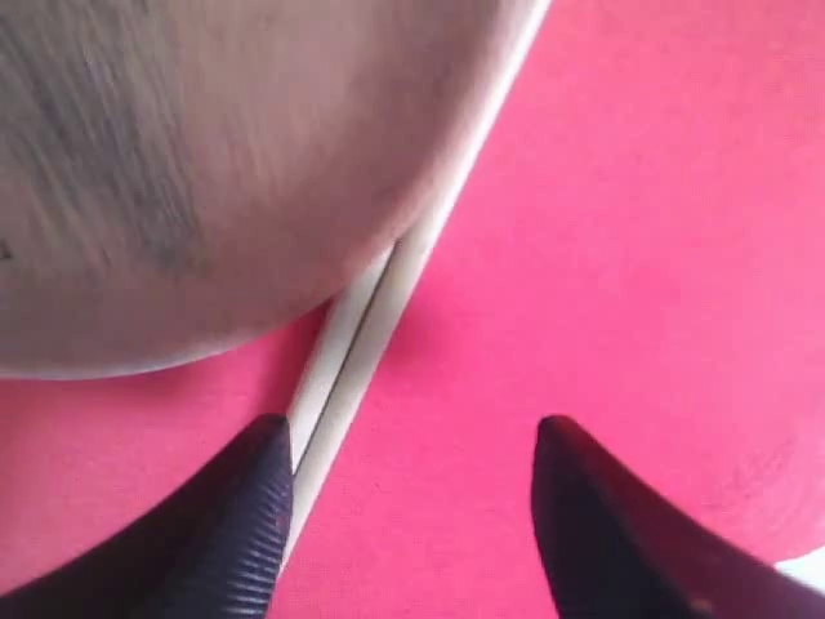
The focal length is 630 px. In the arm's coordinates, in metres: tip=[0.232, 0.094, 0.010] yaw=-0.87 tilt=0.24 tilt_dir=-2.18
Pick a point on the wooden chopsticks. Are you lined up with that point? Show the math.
Wooden chopsticks: at (388, 290)
Spot straight below the gripper: (411, 392)
Error right in the picture: about -0.005 m
Error up in the picture: about 0.027 m
Picture right, in the arm's axes = (cos(yaw), sin(yaw)) = (cos(-0.87), sin(-0.87)) = (0.645, -0.764)
Picture up, in the arm's axes = (-sin(yaw), cos(yaw)) = (0.764, 0.645)
Move = error right * picture right + error up * picture up = -0.005 * (0.645, -0.764) + 0.027 * (0.764, 0.645) = (0.017, 0.021) m
Target = tip + move = (0.232, 0.094) + (0.017, 0.021) = (0.249, 0.115) m
Distance to move = sqrt(0.017^2 + 0.021^2) = 0.027 m
Lined up (within 0.02 m)? 0.027 >= 0.02, so no
